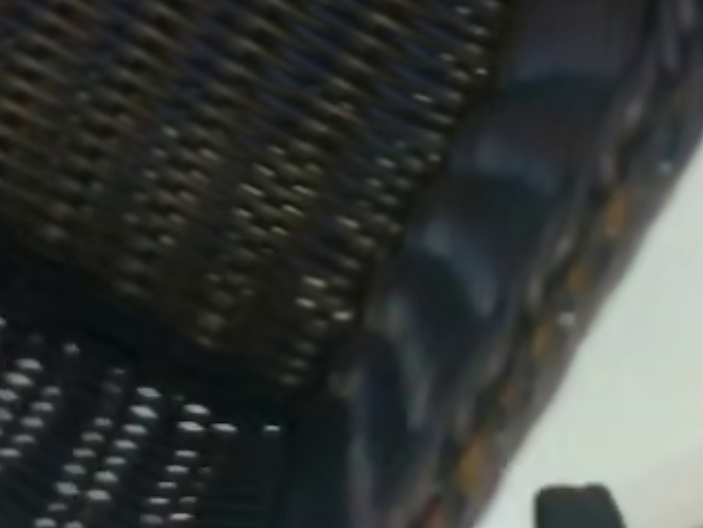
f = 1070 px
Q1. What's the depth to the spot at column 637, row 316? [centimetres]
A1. Looks like 25.1 centimetres.

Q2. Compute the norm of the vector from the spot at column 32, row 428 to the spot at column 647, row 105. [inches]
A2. They're about 5.8 inches apart.

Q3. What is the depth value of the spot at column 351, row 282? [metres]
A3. The depth is 0.256 metres.

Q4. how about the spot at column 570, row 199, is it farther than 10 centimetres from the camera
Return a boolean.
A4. true

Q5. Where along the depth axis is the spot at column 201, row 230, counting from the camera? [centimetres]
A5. About 25.7 centimetres.

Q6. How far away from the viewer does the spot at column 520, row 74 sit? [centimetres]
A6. It's 22.5 centimetres away.

